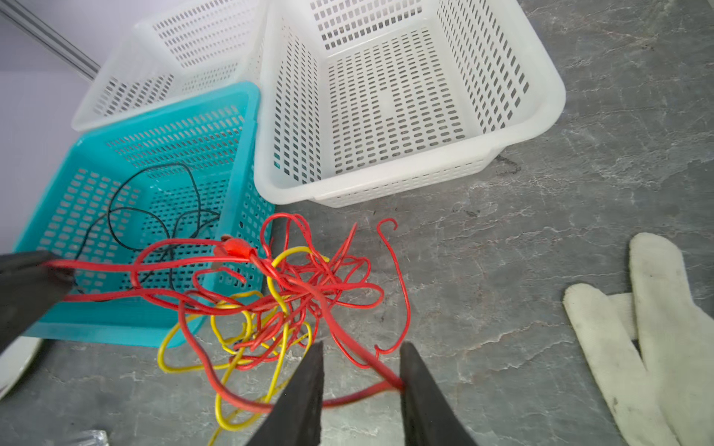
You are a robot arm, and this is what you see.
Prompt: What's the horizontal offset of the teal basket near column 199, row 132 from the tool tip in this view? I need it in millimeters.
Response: Maybe 221 mm to the left.

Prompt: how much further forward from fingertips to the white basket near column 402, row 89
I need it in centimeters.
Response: About 33.3 cm.

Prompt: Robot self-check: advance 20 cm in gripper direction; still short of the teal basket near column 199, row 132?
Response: yes

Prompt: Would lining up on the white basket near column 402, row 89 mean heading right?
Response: yes

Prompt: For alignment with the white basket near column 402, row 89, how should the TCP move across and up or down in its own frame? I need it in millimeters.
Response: Go 64 mm to the right and 77 mm up.

